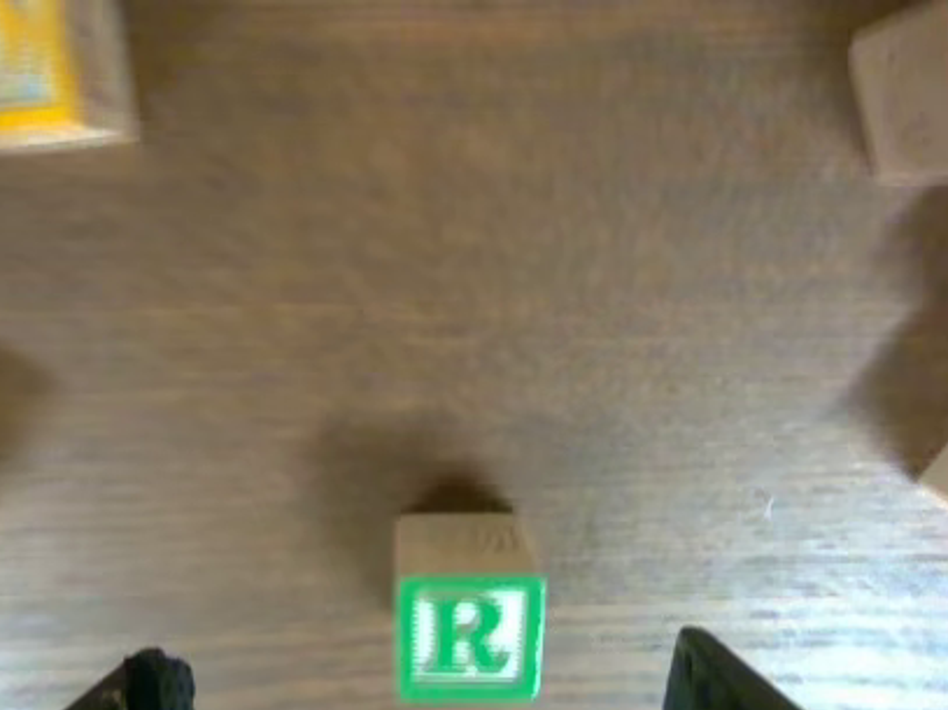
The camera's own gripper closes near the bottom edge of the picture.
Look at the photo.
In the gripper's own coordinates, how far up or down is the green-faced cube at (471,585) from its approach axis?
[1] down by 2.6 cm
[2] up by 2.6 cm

1

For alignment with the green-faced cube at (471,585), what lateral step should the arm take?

Right by 1.5 cm

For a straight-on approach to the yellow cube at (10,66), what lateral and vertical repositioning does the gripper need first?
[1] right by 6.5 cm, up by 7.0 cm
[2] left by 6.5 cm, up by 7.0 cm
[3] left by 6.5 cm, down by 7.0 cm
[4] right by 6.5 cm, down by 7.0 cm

2

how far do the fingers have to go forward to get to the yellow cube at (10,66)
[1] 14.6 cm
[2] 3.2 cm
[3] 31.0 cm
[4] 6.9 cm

4

